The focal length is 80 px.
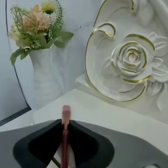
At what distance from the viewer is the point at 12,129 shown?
147 millimetres

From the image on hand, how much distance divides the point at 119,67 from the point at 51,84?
15.5 centimetres

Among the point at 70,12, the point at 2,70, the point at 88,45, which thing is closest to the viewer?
the point at 88,45

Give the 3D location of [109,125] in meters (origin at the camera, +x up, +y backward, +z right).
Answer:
(-0.065, -0.118, 0.043)

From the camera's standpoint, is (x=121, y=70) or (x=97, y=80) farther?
(x=97, y=80)

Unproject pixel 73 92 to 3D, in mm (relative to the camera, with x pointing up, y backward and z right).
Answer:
(-22, -194, -27)

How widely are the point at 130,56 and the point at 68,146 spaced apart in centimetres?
15.1

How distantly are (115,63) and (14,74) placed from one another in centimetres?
128.8

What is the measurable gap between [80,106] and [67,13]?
0.789ft

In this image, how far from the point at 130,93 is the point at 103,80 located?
0.054 m

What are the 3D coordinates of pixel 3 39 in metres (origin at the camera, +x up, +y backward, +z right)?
(0.598, -0.571, -0.997)

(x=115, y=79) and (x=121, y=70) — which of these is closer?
(x=121, y=70)

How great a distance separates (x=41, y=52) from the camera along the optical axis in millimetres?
145

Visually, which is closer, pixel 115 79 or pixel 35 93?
pixel 115 79

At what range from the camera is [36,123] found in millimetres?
106

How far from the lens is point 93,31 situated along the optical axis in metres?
0.121

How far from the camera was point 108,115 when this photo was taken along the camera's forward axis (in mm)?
136

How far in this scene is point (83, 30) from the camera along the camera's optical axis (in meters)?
0.168

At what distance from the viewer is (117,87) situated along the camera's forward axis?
13.8 cm

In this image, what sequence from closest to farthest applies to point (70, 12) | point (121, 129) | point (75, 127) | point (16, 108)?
point (75, 127)
point (121, 129)
point (70, 12)
point (16, 108)

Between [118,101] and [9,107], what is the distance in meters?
1.510

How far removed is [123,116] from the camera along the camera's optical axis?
13.4 centimetres

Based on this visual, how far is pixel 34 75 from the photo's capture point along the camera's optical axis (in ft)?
0.549
